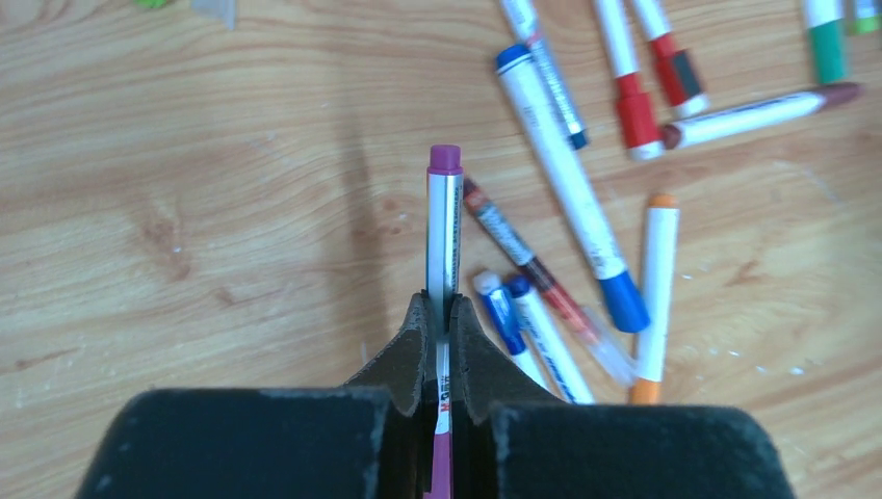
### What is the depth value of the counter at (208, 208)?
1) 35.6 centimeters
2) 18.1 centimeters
2)

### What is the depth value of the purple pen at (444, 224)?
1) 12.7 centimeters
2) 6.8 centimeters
1)

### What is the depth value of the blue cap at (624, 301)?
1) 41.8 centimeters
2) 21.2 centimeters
2)

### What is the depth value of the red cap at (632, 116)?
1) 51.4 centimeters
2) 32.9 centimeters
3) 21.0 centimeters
3)

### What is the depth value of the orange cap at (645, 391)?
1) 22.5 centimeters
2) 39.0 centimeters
1)

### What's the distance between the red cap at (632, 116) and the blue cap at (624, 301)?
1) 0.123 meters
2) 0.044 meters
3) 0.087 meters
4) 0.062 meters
3)

